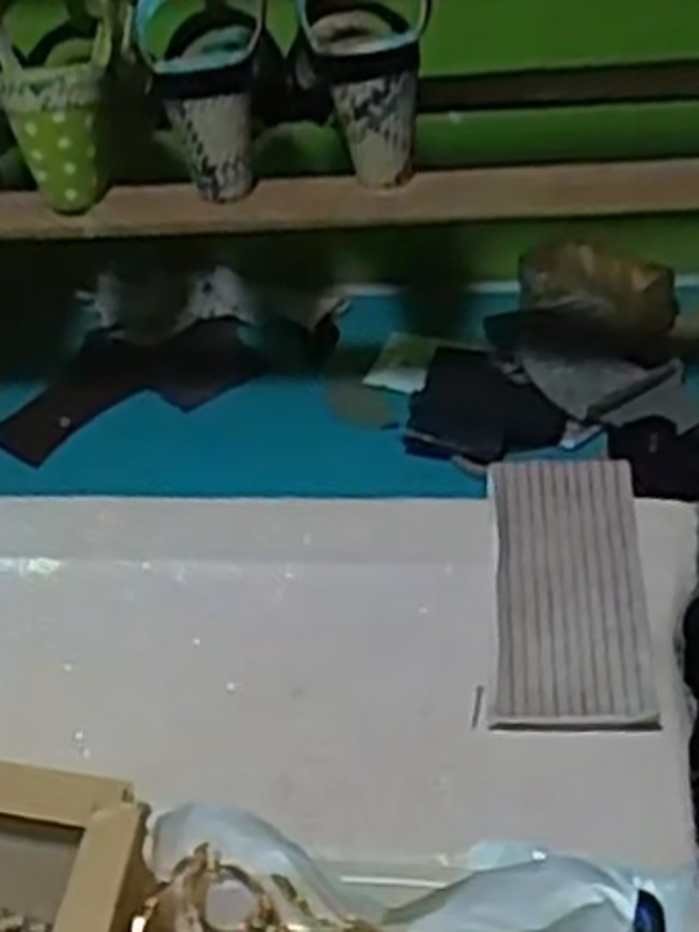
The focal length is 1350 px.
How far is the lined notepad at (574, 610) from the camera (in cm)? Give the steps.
Edges: (574, 460), (574, 730)
Actual span ≈ 14.4 cm
Span in pixels = 730 - 460 = 270 px
Depth = focal length · actual span / span in pixels = 1350 · 14.4 / 270 = 72.0 cm
